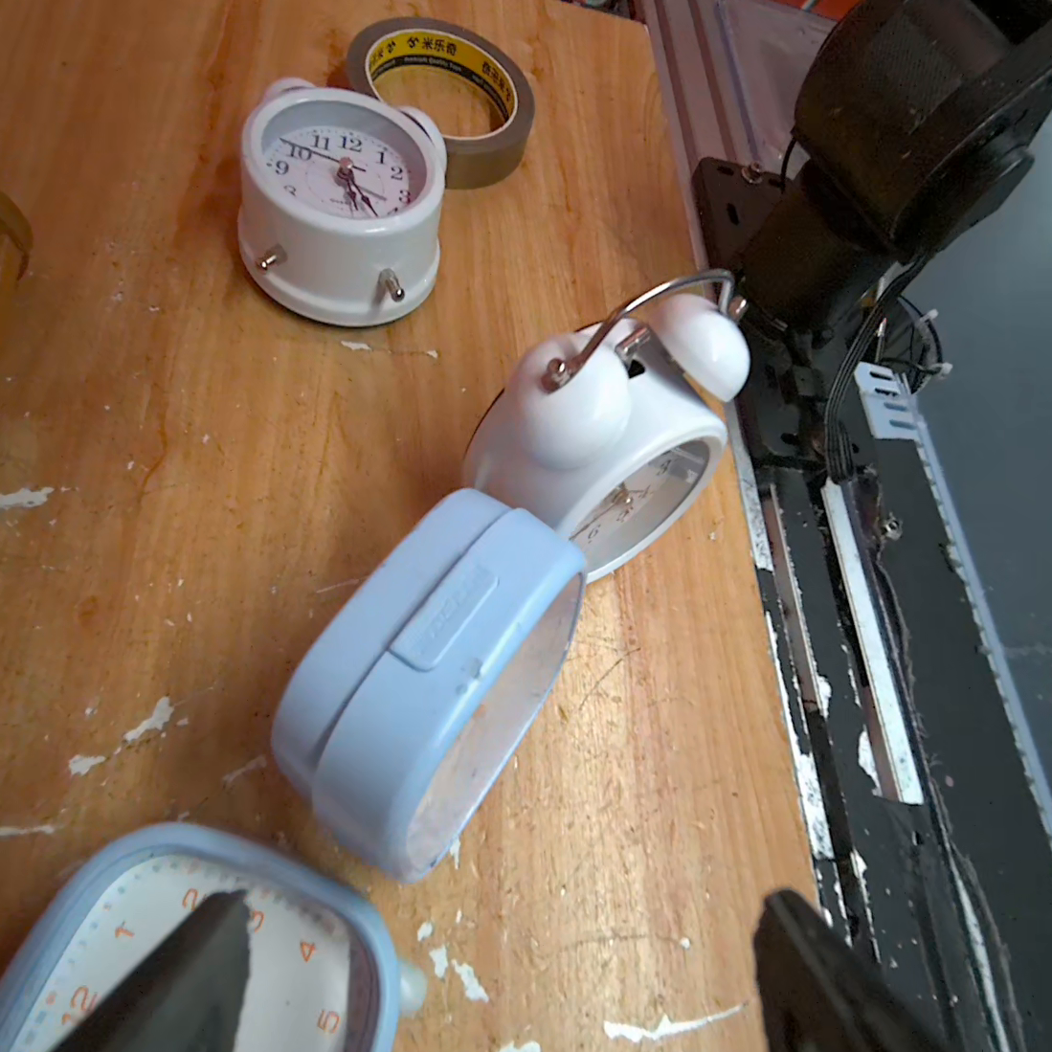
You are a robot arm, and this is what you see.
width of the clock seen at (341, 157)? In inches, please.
Approx. 3.0 in.

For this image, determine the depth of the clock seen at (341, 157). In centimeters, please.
Approx. 26.6 cm.

